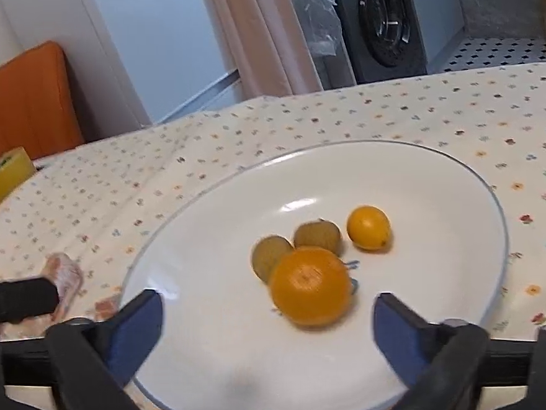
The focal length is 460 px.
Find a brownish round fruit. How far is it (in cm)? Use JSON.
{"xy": [271, 248], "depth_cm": 25.7}
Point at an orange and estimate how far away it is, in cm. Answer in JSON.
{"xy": [309, 281], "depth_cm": 21.7}
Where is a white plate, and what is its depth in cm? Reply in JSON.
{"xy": [229, 363], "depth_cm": 22.5}
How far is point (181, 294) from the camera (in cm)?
26.6
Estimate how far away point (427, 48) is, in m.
2.09
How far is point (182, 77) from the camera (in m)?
1.14
